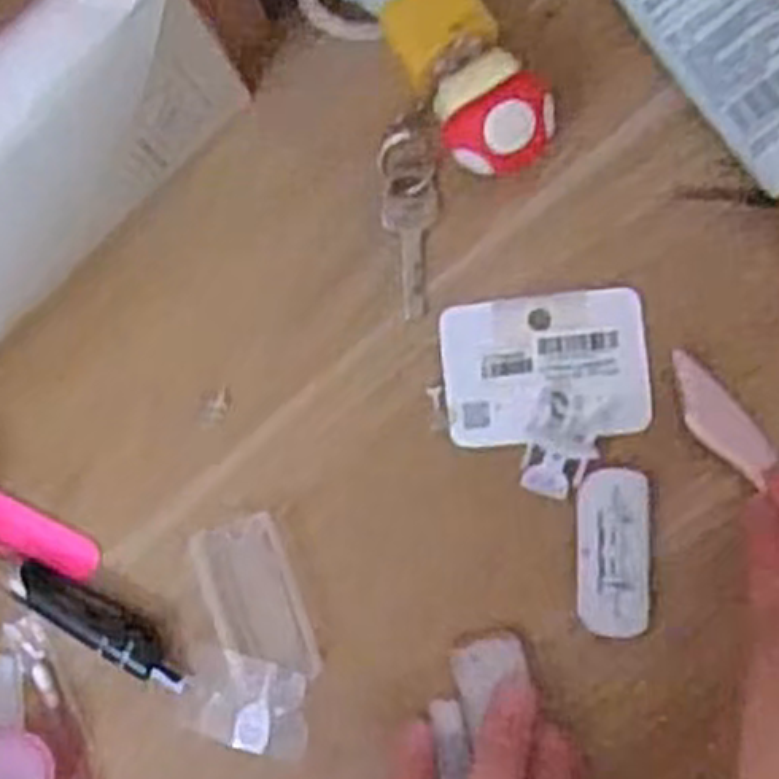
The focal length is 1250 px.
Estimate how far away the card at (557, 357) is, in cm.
35.2
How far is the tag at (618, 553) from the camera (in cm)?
34.4
